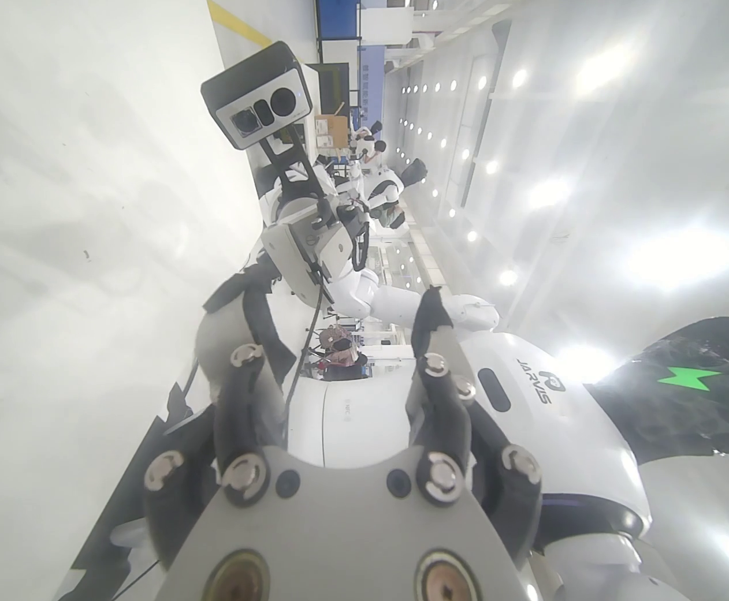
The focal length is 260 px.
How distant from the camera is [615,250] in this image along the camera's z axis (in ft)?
11.73

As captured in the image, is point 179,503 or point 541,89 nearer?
point 179,503

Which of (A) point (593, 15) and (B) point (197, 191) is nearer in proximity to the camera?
(B) point (197, 191)

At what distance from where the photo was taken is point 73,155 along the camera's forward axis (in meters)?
0.24

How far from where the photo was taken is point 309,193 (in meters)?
0.26

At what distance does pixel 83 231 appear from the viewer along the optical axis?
247 mm

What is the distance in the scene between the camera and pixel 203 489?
0.07 metres

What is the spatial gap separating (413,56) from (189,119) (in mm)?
7448

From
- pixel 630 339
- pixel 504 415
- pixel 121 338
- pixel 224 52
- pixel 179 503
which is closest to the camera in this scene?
pixel 179 503

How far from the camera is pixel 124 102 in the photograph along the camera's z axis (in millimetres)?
298

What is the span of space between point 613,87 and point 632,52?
0.32 m

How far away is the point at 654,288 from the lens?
326.7 cm

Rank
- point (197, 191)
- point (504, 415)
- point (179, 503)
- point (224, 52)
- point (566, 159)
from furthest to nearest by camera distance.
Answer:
point (566, 159) > point (224, 52) > point (197, 191) > point (504, 415) > point (179, 503)

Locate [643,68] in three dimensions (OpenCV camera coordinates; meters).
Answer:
(3.236, -2.701, 3.187)

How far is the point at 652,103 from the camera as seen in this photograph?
123.28 inches

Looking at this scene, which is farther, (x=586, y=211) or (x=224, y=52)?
(x=586, y=211)

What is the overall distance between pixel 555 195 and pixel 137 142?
5.30 m

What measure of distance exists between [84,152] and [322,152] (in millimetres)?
2179

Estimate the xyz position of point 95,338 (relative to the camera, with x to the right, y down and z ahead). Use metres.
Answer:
(-0.285, 0.040, 0.256)

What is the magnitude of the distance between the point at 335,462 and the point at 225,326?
13.62 inches

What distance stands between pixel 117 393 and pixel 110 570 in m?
0.56

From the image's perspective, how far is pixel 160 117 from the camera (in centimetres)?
35.9

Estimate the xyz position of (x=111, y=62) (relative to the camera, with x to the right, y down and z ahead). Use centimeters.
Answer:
(-29.6, -27.8, 28.4)
